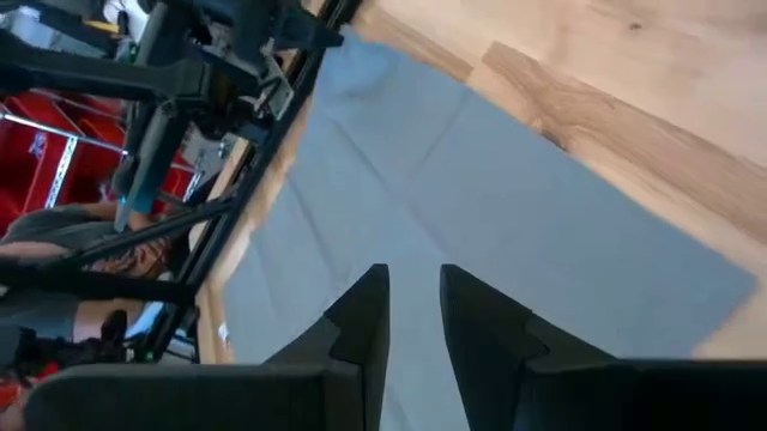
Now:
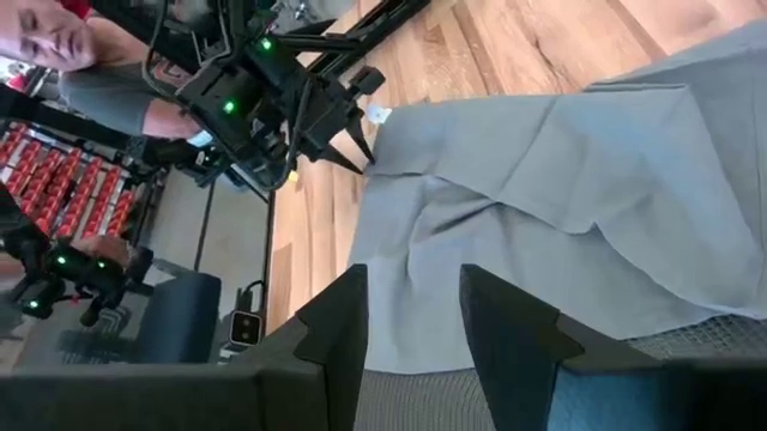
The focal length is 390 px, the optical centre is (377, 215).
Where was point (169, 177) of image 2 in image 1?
hidden
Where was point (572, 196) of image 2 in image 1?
[437, 326]
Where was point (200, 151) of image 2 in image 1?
[129, 350]
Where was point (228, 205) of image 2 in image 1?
hidden
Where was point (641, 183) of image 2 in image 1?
hidden
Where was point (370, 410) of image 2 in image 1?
out of view
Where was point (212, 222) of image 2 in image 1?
hidden
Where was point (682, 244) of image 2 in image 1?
hidden
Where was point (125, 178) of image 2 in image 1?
hidden
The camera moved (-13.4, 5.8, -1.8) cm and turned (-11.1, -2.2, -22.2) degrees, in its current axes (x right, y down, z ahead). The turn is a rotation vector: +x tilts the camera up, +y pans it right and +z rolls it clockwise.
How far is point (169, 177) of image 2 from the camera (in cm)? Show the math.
Match in image 1: hidden, so can't triangulate
Depth ≈ 381.0 cm
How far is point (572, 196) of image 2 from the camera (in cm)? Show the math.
Match in image 1: (437, 326)
Lens distortion: small
With the camera's turn undone = (437, 326) rotated by (11.1, 2.2, 22.2) degrees = (419, 266)
Shift in x = 419 - 572 = -153 px
Pixels from centre = 419 - 377 = 42 px
Depth = (focal length × move right - pixels from centre × move ahead) / shift = (390 × (-13.4) - 42 × (-1.8)) / (-153) = (-5226 - (-75.6)) / (-153) = -5150.4 / (-153) = 33.7 cm
